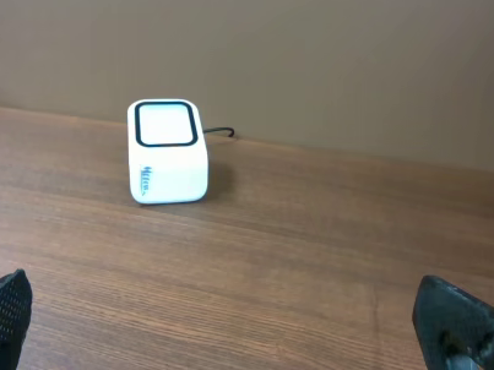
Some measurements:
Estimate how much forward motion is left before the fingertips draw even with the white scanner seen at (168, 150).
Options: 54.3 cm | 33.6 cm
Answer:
33.6 cm
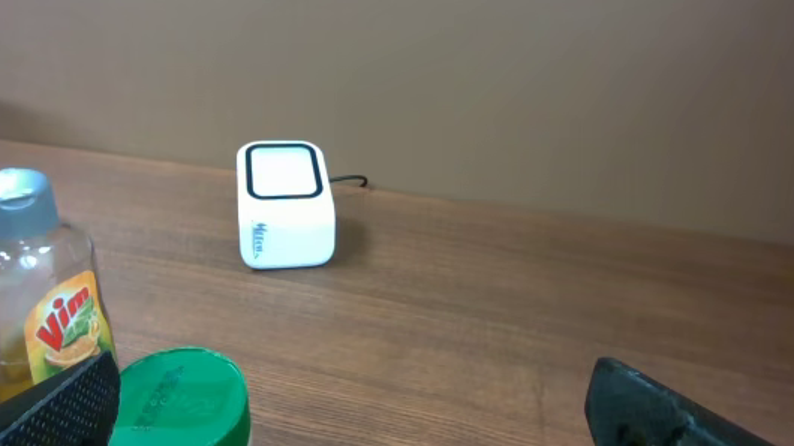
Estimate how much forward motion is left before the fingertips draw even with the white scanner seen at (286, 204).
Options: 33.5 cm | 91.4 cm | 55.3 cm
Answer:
33.5 cm
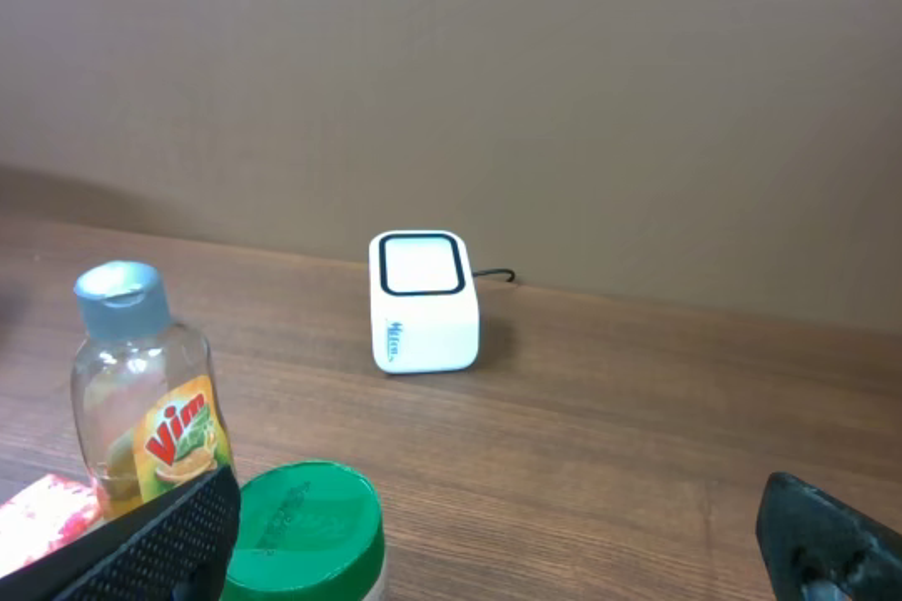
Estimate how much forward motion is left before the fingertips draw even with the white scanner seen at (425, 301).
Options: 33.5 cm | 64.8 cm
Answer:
33.5 cm
